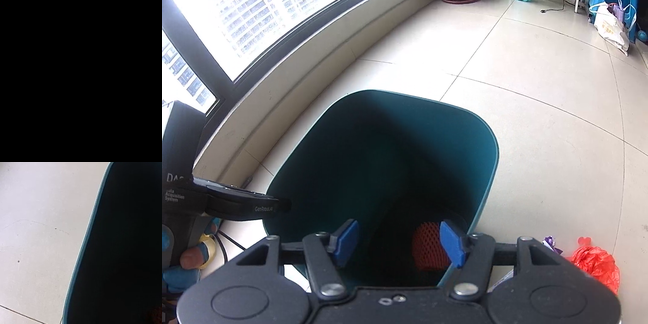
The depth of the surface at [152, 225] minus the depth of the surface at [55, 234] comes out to -7.7 inches.
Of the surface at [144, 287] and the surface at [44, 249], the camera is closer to the surface at [144, 287].
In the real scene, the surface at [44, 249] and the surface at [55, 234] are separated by 1.6 inches, point to point.
